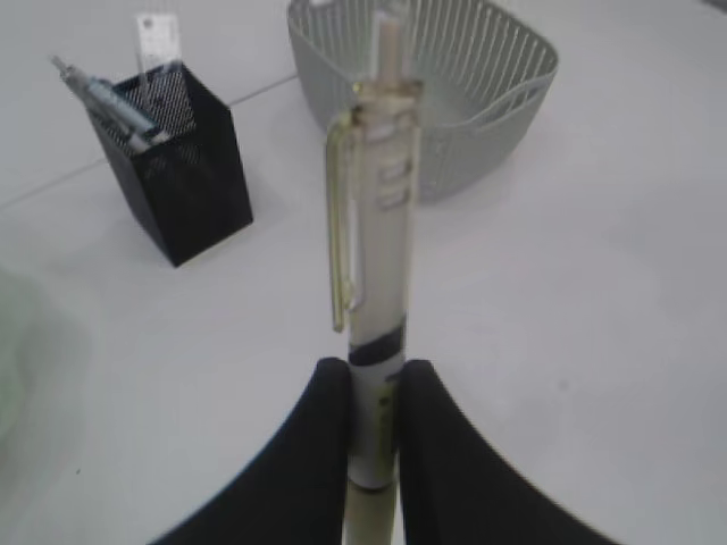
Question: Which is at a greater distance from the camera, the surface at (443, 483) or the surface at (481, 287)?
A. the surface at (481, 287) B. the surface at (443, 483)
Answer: A

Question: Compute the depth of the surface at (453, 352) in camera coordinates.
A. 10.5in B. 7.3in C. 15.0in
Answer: C

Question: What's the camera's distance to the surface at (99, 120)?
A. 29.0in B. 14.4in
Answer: B

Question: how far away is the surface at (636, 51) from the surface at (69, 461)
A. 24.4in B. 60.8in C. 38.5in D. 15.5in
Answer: A

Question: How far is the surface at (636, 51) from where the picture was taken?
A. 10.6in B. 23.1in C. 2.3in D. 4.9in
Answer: B

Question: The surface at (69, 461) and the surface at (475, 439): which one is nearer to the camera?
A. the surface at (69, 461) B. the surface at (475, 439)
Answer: B

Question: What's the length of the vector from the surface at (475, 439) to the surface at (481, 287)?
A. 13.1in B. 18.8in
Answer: A

